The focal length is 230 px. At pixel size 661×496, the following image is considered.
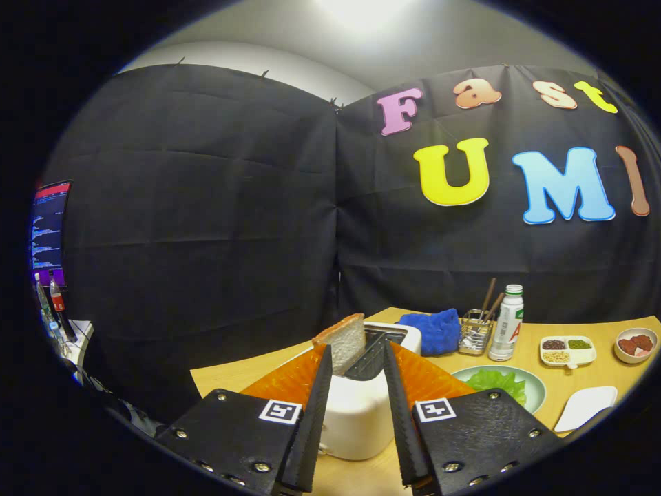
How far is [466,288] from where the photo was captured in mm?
703

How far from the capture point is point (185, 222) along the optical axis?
73.2 cm

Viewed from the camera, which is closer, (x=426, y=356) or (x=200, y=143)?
(x=426, y=356)

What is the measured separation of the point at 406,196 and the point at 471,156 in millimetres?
345

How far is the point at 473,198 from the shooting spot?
2.240 ft

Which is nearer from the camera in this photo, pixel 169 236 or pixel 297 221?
pixel 169 236

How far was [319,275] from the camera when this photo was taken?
1157 mm

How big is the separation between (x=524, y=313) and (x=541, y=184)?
0.51 metres

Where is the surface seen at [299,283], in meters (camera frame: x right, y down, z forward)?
(-0.152, 0.196, 1.080)

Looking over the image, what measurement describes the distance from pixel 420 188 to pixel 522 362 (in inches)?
31.88

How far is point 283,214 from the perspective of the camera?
3.363 feet

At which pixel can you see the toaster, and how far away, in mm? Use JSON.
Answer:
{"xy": [361, 406], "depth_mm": 132}

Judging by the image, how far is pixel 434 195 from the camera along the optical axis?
31.71 inches

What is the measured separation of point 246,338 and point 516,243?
1152 millimetres

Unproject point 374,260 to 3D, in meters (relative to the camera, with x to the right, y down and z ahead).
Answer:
(0.204, 0.065, 1.043)

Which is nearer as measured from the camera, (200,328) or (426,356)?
(426,356)

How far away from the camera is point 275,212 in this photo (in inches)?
39.40

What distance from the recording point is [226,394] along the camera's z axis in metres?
0.07
